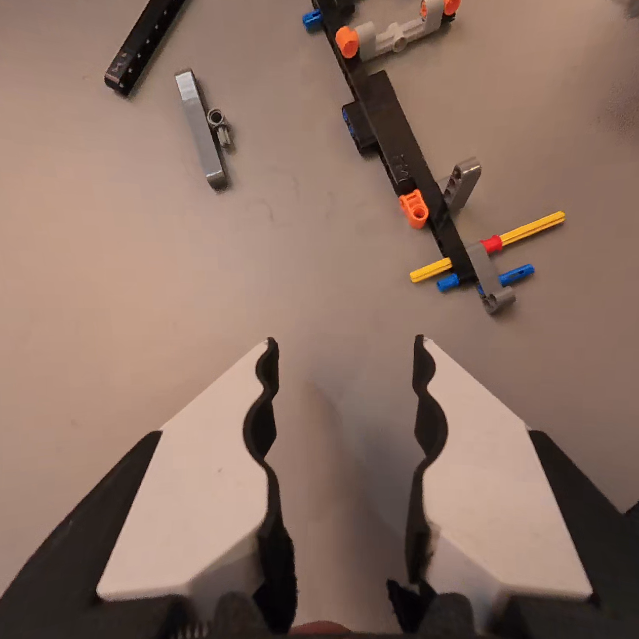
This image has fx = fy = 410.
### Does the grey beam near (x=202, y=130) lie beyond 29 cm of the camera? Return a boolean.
false

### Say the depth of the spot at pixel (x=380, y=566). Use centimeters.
I'd say 15.9 cm.

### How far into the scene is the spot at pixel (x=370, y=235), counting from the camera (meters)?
Roughly 0.192 m.

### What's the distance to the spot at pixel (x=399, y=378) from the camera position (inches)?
Looks like 6.9 in.

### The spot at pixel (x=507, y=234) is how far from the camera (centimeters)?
It's about 18.0 cm away.

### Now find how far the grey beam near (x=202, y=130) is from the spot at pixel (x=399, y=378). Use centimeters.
Approximately 14.0 cm.

